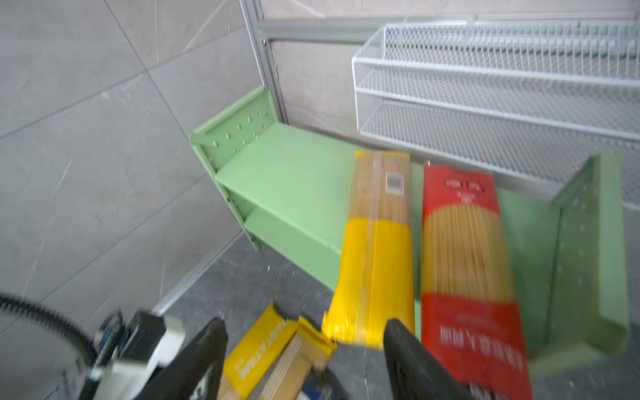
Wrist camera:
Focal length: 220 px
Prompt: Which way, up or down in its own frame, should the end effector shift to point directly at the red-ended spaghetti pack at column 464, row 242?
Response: Down.

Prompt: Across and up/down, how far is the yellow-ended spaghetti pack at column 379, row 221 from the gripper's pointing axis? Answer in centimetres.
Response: 8.7 cm right / 5.8 cm down.

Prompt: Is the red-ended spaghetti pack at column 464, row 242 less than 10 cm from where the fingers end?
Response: No.

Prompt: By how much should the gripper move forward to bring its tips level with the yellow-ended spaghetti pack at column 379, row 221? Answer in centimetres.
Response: 17.6 cm.

